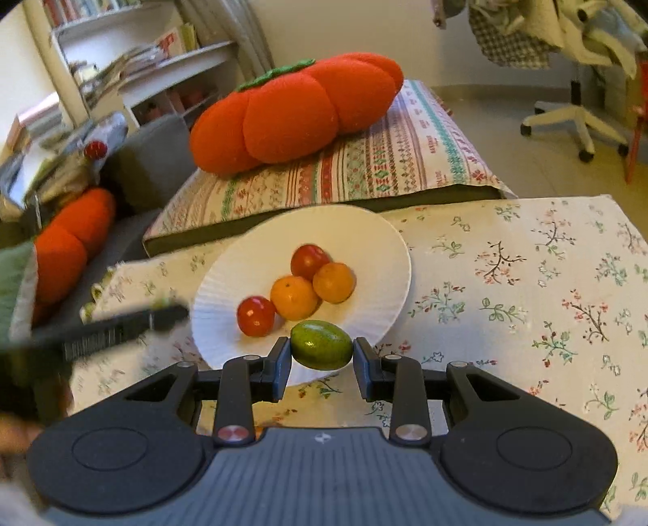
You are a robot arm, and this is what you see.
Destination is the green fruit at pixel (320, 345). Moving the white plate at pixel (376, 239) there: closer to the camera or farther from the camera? Closer
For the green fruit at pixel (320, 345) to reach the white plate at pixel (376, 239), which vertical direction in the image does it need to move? Up
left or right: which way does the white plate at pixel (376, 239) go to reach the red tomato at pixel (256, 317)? Left
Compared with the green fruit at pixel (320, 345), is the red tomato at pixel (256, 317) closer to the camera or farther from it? Farther
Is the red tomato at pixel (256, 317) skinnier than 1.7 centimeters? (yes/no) No
